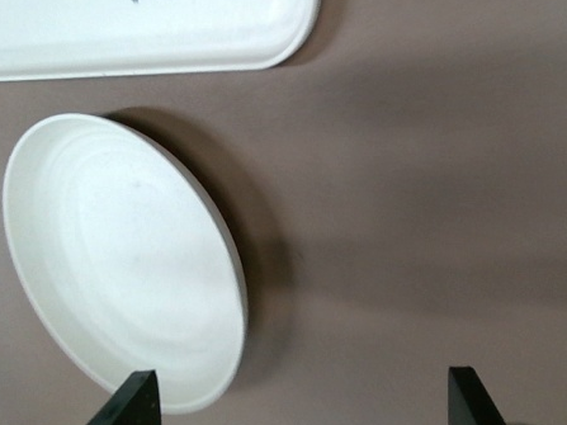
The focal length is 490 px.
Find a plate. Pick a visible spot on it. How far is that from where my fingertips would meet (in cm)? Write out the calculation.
Where the fingertips would meet: at (304, 377), depth ≈ 16.4 cm
Plate: at (123, 253), depth ≈ 34.2 cm
Forward = object depth − fingertip depth = 34.2 − 16.4 = 17.8 cm
Right of the fingertips ≈ -13.8 cm
Down from the fingertips ≈ -2.2 cm
Total distance = √(forward² + right² + down²) = √(17.8² + (-13.8)² + (-2.2)²) = 22.6 cm
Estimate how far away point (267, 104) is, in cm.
25.3
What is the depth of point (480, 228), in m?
0.224
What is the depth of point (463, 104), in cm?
21.0
